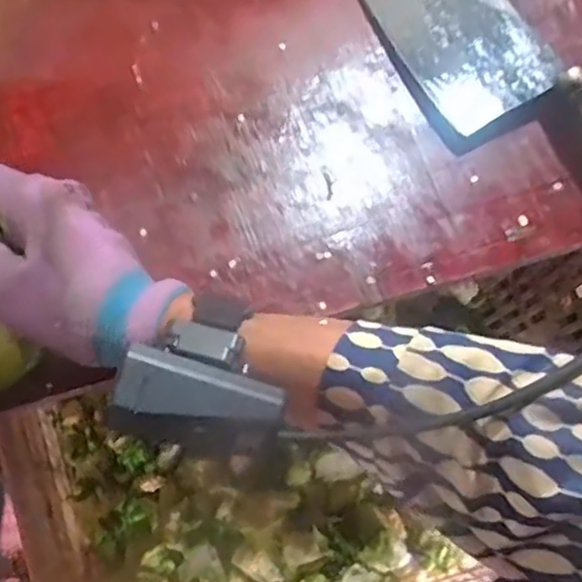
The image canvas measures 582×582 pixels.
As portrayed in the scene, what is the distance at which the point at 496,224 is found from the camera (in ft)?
1.385

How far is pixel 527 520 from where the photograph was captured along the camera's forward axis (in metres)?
0.272

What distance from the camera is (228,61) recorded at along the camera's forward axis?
45.2 cm

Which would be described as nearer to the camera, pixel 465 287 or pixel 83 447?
pixel 465 287

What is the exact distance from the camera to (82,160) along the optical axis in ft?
1.351

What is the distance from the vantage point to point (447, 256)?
0.414 m

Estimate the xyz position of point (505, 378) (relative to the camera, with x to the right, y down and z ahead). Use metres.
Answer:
(0.082, 0.036, 0.279)

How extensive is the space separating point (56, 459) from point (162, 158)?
0.306 metres

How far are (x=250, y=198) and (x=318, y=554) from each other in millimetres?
305

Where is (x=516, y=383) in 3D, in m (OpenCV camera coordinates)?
(0.087, 0.038, 0.280)

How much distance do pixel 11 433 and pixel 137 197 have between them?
28.4 centimetres

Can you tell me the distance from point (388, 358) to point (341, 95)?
21.6cm

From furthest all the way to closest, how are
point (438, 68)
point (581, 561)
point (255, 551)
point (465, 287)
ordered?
point (255, 551) > point (438, 68) > point (465, 287) > point (581, 561)

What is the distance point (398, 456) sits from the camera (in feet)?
0.938

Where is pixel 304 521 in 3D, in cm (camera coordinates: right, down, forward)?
(1.2, 19.6, 55.9)

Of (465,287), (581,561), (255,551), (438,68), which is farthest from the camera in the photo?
(255,551)

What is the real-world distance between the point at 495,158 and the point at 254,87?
5.84 inches

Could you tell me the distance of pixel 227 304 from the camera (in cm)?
38.0

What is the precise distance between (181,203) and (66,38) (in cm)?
14.0

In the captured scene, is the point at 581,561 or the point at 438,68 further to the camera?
the point at 438,68

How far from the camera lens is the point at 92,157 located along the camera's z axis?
0.412 meters

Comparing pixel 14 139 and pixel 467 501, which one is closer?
pixel 467 501

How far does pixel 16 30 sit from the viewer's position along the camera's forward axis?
44.6 cm
